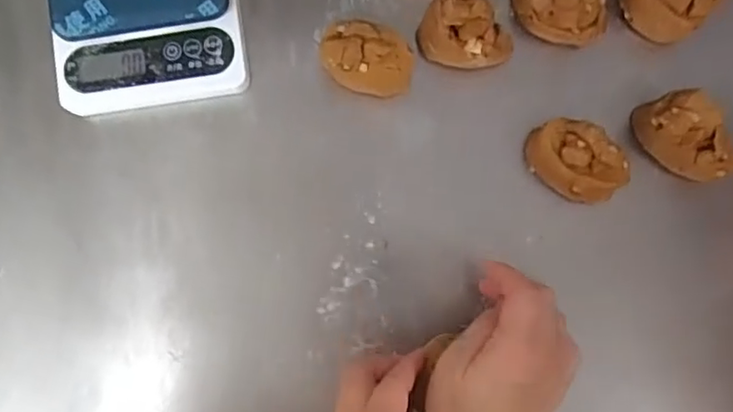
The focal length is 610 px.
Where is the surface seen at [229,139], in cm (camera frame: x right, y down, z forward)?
(-10.0, -4.9, 44.4)

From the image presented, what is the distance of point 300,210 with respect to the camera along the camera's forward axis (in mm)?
443

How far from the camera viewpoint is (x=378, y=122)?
440 mm

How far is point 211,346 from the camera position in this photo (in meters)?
0.439

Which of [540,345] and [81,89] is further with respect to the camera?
[81,89]

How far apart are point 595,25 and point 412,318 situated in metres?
0.246

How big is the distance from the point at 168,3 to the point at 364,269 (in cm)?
23.1

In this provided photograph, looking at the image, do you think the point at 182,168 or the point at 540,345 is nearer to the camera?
the point at 540,345

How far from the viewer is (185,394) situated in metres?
0.435

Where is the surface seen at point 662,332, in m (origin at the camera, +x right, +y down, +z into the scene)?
(0.222, 0.095, 0.458)

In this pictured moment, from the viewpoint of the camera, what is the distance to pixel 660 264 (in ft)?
1.493

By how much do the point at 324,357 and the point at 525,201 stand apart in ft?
0.614

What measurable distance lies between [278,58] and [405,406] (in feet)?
0.850

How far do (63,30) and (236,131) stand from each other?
13.3 centimetres

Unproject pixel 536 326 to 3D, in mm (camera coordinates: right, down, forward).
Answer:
(101, 72, 361)

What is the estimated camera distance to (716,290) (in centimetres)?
45.4

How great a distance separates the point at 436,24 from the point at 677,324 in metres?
0.287

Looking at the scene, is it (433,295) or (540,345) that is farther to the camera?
(433,295)

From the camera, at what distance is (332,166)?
0.442 meters

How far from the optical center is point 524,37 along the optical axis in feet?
1.484

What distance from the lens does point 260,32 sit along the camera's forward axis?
0.451 metres
